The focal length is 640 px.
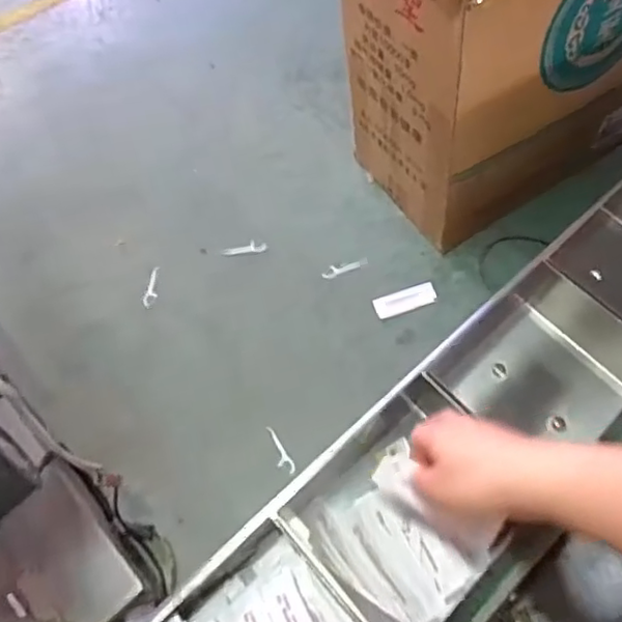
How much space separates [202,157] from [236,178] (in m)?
0.081

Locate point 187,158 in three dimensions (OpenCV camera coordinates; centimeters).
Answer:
(-21.5, -27.3, 115.6)

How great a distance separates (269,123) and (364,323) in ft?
1.492

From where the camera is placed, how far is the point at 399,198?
1.036 metres

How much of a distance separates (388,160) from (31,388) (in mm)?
610

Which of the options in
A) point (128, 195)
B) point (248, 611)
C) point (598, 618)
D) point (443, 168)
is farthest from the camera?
point (128, 195)

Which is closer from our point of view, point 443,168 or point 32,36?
point 443,168

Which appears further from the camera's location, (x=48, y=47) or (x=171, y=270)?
(x=48, y=47)

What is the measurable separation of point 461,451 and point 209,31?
121.7 centimetres

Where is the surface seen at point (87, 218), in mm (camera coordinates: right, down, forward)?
(-368, -160, 1129)

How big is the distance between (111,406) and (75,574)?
10.53 inches

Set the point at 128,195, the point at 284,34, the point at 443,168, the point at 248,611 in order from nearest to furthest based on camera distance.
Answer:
1. the point at 248,611
2. the point at 443,168
3. the point at 128,195
4. the point at 284,34

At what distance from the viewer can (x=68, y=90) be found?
128.7 cm

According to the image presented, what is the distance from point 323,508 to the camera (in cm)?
54.6

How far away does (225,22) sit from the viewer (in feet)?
4.496

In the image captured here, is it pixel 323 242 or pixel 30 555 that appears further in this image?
pixel 323 242

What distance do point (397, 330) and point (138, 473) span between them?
1.288ft

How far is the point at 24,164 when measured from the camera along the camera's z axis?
1.207 m

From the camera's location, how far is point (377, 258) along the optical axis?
1016 millimetres

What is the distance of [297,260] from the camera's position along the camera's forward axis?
1031 mm

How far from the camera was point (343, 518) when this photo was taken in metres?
0.537

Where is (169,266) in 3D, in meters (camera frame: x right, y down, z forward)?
(-0.219, -0.074, 1.060)

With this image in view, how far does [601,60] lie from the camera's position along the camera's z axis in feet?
2.637
